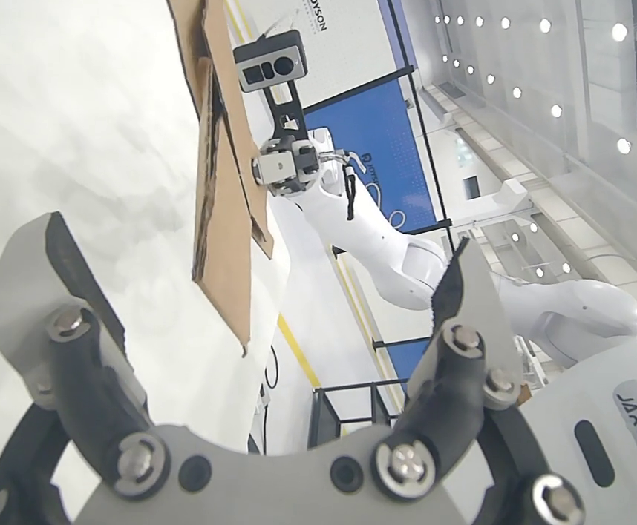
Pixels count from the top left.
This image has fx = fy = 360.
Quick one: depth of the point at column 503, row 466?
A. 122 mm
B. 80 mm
B.
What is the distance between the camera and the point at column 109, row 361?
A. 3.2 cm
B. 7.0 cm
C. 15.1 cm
B.
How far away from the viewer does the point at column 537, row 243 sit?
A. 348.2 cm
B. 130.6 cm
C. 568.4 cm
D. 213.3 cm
C.
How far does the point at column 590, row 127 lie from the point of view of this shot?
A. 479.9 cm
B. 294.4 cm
A.
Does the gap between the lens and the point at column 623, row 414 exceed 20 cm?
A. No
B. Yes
B.
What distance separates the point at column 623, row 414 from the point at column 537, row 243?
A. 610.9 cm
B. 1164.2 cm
A.
